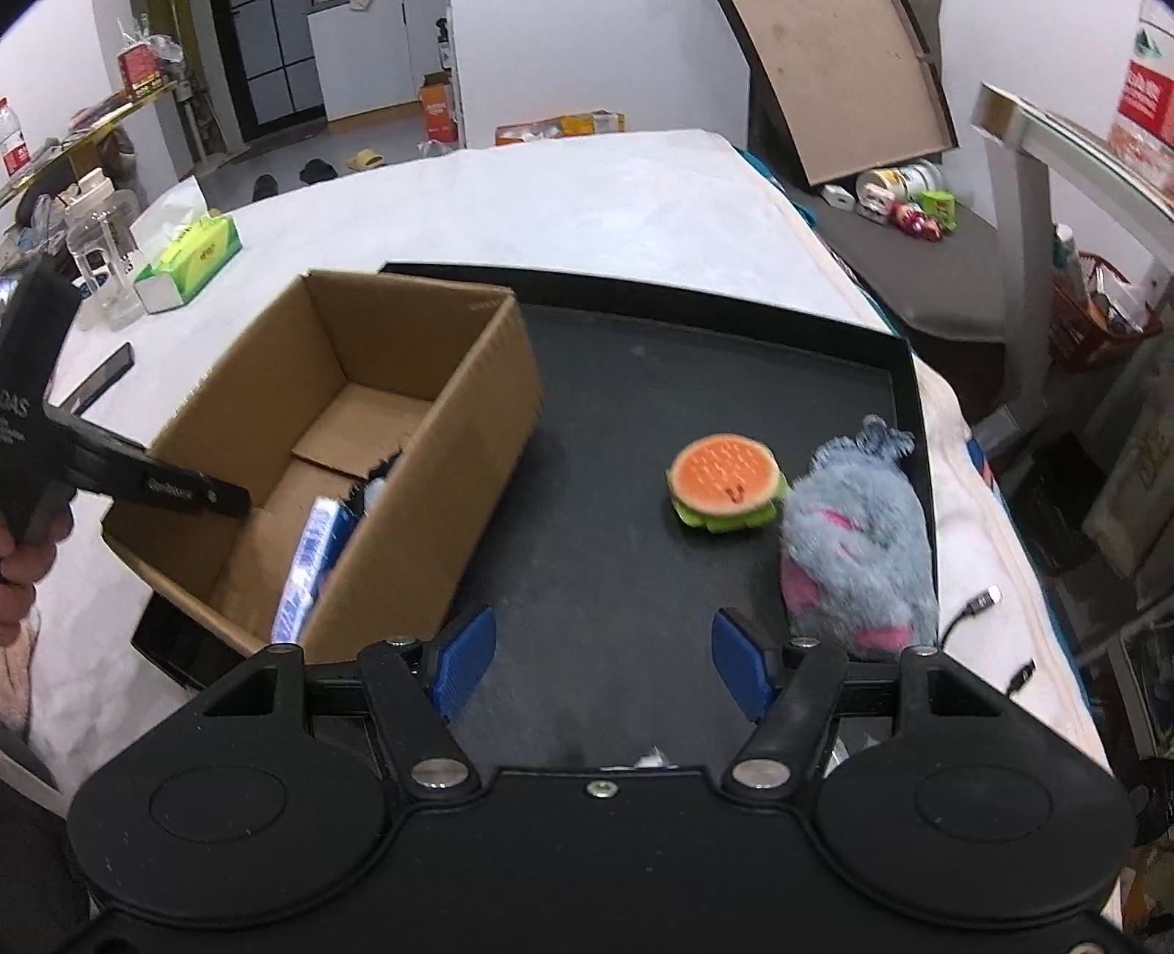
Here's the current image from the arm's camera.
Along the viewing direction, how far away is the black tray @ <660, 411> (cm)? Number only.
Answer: 34.5
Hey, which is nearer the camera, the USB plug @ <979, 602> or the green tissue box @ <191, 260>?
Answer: USB plug
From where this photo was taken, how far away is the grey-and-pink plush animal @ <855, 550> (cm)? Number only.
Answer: 22.1
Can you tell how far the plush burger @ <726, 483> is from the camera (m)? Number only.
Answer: 0.276
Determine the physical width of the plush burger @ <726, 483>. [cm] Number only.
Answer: 6.2
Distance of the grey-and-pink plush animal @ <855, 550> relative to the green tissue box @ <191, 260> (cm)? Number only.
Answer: 72.6
